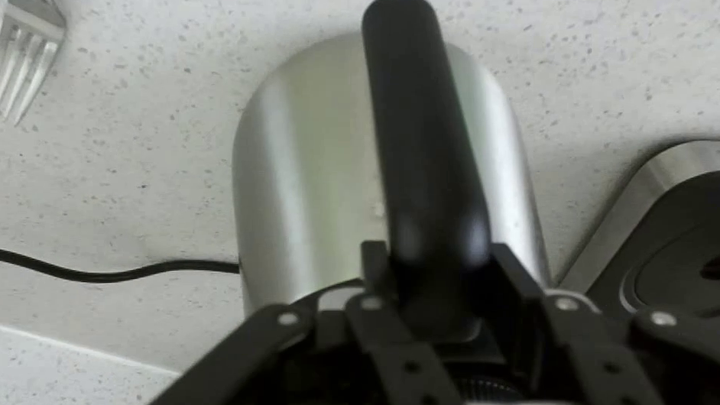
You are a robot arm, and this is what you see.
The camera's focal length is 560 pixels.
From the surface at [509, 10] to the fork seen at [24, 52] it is 23 centimeters.
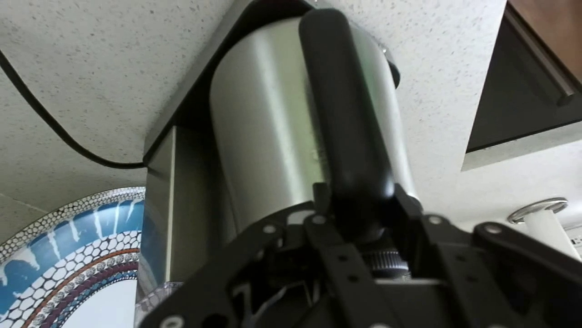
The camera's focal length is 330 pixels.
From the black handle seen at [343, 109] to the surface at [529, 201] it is 84 centimeters.
